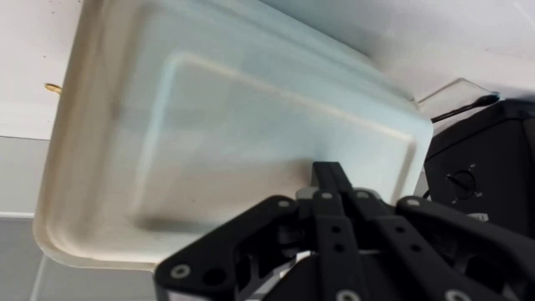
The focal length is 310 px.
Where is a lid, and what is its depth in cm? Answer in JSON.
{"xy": [216, 96], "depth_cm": 14.1}
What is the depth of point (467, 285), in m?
0.071
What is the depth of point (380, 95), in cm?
18.4
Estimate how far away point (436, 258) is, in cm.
8.2
